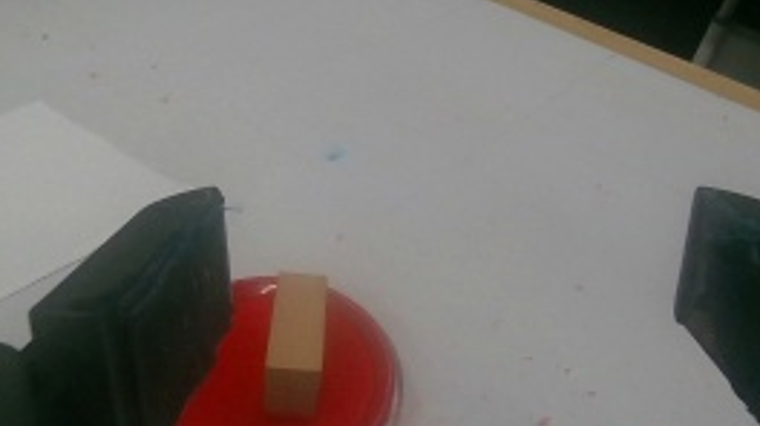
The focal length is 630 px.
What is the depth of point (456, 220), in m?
0.284
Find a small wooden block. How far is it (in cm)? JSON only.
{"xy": [295, 343], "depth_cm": 17.0}
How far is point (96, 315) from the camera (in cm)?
6.3
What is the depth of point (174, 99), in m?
0.323
